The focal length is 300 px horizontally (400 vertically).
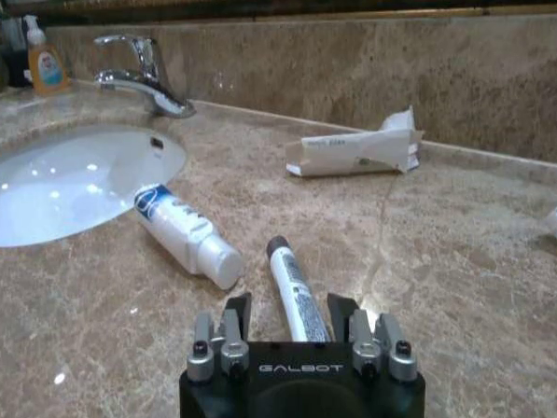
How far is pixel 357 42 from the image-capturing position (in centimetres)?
42.7

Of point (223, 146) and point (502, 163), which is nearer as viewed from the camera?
point (502, 163)

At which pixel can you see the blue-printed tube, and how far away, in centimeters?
(186,234), 26.3 centimeters

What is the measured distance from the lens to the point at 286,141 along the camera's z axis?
457 mm

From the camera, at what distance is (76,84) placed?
94.2cm

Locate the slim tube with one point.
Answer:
(294, 289)

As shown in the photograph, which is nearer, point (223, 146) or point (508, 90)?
point (508, 90)

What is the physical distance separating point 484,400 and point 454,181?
0.208 m

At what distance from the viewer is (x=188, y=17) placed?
0.610 m

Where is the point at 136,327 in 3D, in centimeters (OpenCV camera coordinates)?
(-11.2, 7.0, 23.7)

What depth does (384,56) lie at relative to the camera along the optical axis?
1.351ft

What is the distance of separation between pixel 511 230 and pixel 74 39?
1.135 metres

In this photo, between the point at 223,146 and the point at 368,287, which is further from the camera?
the point at 223,146

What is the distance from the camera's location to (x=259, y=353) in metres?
0.139

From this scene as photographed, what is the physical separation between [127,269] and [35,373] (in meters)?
0.093

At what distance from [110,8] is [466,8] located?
0.786 metres

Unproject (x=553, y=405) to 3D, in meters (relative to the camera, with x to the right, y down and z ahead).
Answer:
(0.155, 0.083, 0.172)

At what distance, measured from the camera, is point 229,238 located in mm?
307

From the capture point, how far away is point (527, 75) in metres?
0.331
